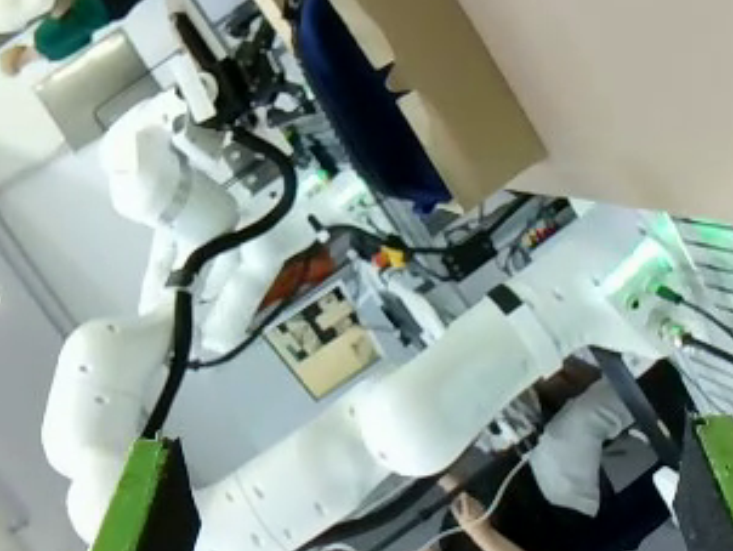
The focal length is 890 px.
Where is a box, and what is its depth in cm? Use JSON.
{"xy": [430, 52], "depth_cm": 65.4}
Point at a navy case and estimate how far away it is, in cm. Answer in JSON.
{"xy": [345, 91], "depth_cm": 68.4}
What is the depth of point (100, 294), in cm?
584.8
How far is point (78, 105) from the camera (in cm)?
582.1
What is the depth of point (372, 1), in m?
0.636
